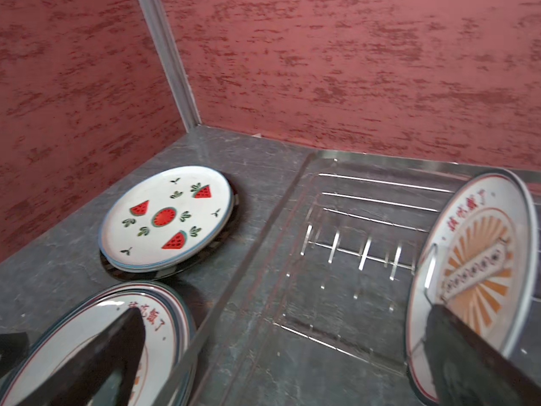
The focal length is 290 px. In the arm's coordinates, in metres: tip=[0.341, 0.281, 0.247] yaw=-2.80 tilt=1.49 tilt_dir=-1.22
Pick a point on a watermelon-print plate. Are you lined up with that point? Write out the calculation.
Watermelon-print plate: at (164, 220)
Where the gripper would land, going straight down: below the picture
Error right in the picture ≈ -0.220 m
Error up in the picture ≈ 0.297 m
Picture right, in the arm's axes = (cos(yaw), sin(yaw)) = (cos(-2.80), sin(-2.80)) = (-0.942, -0.335)
Picture up, in the arm's axes = (-sin(yaw), cos(yaw)) = (0.335, -0.942)
Move = error right * picture right + error up * picture up = -0.220 * (-0.942, -0.335) + 0.297 * (0.335, -0.942) = (0.307, -0.206) m
New position = tip + move = (0.341, 0.281) + (0.307, -0.206) = (0.648, 0.075) m
Distance to move = sqrt(0.307^2 + (-0.206)^2) = 0.370 m
Lined up (within 0.02 m)? 0.370 >= 0.02, so no
